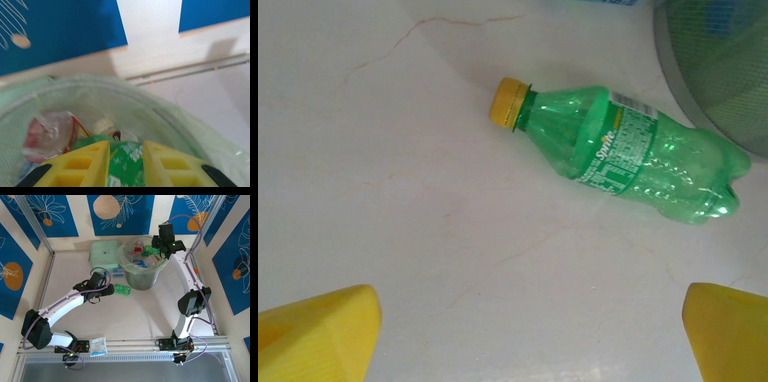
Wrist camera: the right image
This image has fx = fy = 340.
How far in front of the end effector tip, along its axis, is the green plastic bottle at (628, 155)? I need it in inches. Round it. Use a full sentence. Depth-wise, along the approach, the green plastic bottle at (628, 155) lies in front of the fingers by 4 in.
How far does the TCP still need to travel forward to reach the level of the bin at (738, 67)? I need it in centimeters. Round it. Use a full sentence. Moving straight along its axis, the tool tip reaches the level of the bin at (738, 67) after 15 cm.
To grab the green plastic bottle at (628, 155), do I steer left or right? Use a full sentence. To grasp the green plastic bottle at (628, 155), the jaws have to slide right.
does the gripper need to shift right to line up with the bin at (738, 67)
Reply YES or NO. YES
